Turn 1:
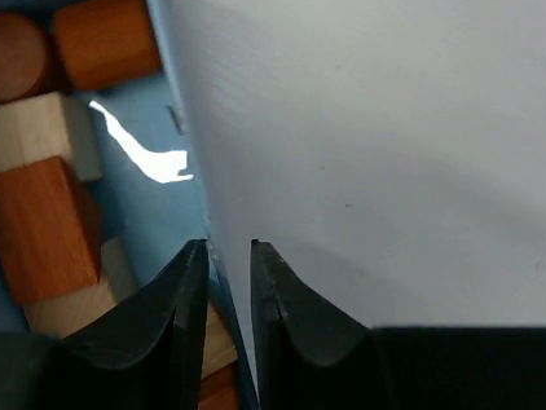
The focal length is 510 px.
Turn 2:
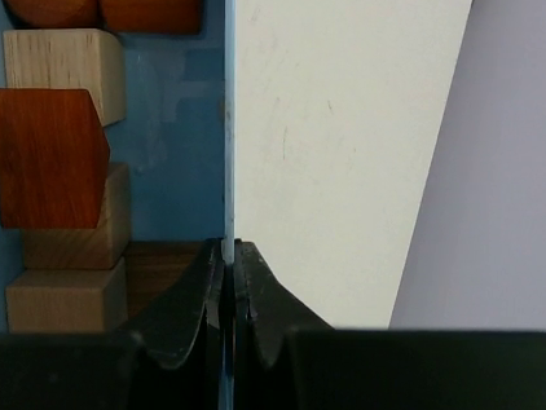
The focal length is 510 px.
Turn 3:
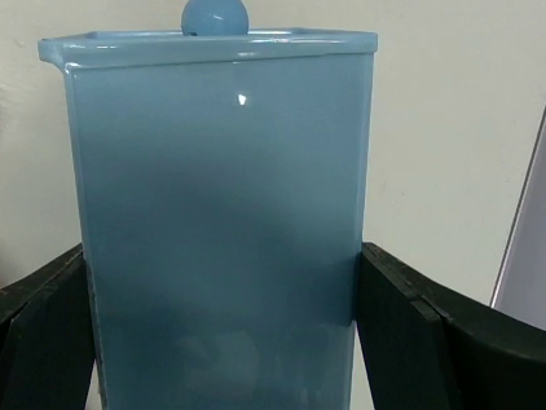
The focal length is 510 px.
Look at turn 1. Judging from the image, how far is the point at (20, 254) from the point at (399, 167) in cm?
Approximately 14 cm
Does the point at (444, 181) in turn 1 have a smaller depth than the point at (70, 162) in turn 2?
Nope
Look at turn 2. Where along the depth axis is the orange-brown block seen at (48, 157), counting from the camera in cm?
Approximately 15 cm
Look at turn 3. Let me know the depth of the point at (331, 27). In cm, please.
Approximately 34 cm
